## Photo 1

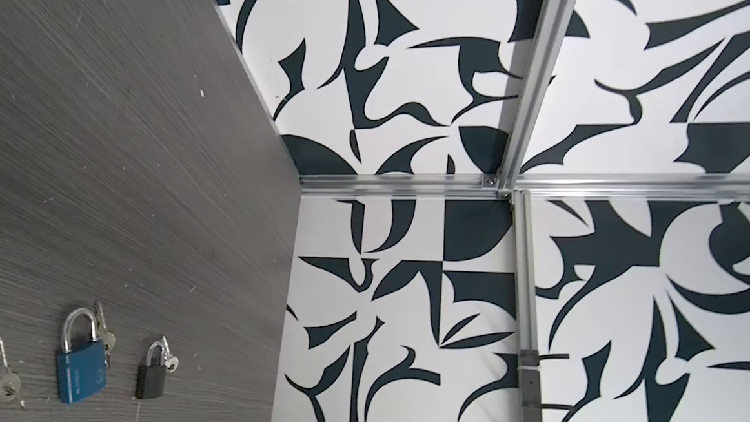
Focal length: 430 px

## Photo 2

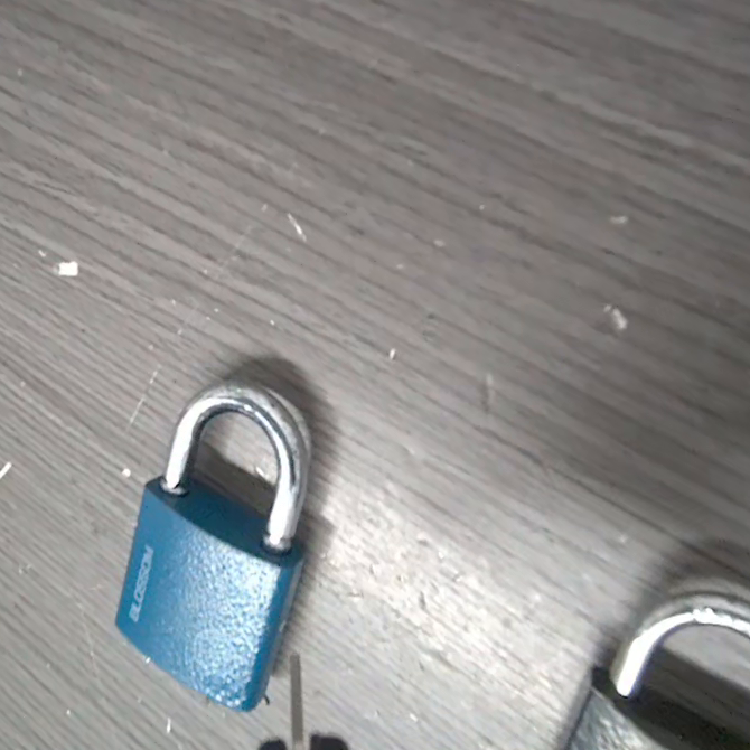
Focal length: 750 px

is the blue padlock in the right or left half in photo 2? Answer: left
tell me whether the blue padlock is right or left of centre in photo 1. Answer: left
